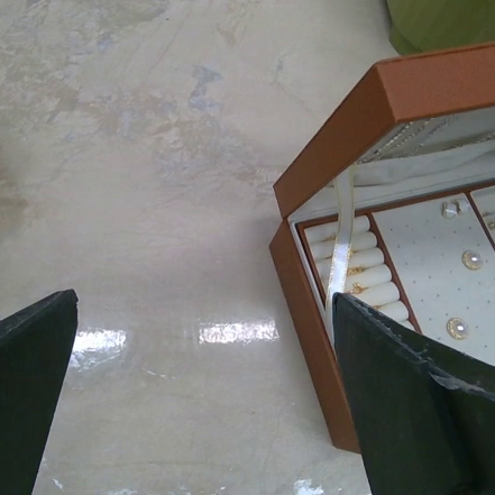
how far ahead along the gripper direction is the jewelry at pixel (470,258)
[cm] -> About 12.6 centimetres.
remaining TCP advance to the lid at pixel (452,107)? [cm] -> Around 8.3 centimetres forward.
Robot self-check: advance 8 centimetres in gripper direction; still short of the box at pixel (448,241)? -> Yes.
how far is the box at pixel (448,241) off the gripper centerline, left or right? [cm] -> I'd say 18.3 centimetres right.
